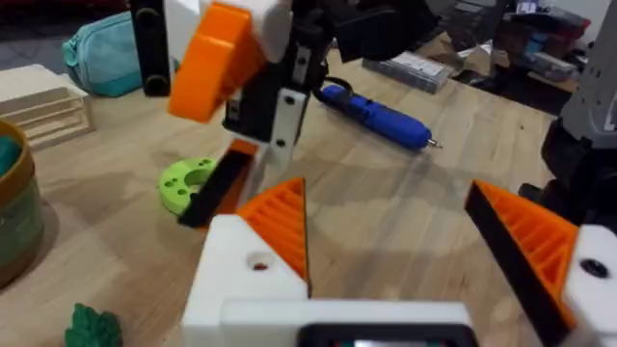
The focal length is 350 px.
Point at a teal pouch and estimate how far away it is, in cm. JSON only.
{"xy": [99, 51], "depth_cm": 50.2}
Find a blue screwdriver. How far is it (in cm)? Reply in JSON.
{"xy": [390, 123], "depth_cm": 55.5}
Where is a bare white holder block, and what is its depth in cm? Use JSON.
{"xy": [43, 101], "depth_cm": 41.5}
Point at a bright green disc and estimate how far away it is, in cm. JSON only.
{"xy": [185, 176], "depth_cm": 39.1}
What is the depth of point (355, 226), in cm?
40.4
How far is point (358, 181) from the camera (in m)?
0.47
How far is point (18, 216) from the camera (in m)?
0.26
